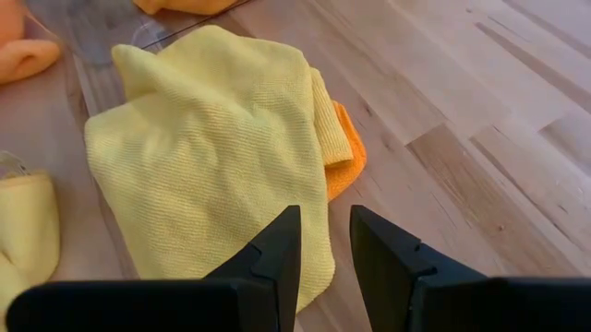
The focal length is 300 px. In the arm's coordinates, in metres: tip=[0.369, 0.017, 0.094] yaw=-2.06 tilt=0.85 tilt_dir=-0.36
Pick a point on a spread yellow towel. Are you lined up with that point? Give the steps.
Spread yellow towel: at (212, 158)
Spot straight below the gripper: (339, 265)
Gap right in the image ~ -0.073 m
Gap up in the image ~ 0.055 m
Image right, in the arm's axes = (cos(yaw), sin(yaw)) = (cos(-2.06), sin(-2.06)) = (-0.470, -0.883)
Image up, in the arm's axes = (-sin(yaw), cos(yaw)) = (0.883, -0.470)
Move = gap right * image right + gap up * image up = -0.073 * (-0.470, -0.883) + 0.055 * (0.883, -0.470) = (0.083, 0.039) m
Target = tip + move = (0.369, 0.017) + (0.083, 0.039) = (0.452, 0.056) m
Distance to move = sqrt(0.083**2 + 0.039**2) = 0.092 m
Lined up (within 0.02 m)? 0.092 >= 0.02, so no
